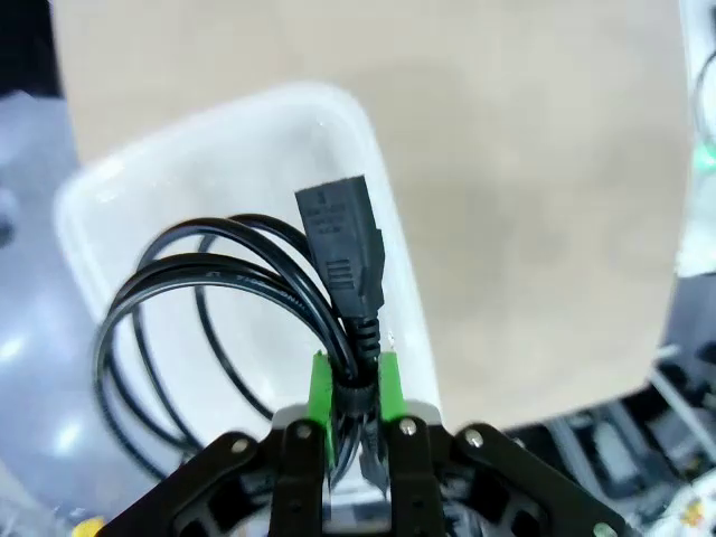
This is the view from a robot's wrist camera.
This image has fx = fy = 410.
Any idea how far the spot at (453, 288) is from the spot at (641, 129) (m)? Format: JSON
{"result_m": 0.247}

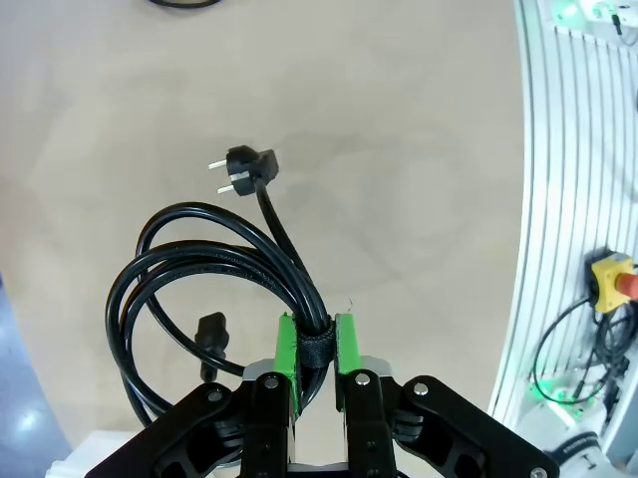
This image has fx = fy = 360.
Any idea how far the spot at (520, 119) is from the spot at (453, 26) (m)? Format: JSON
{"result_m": 0.107}

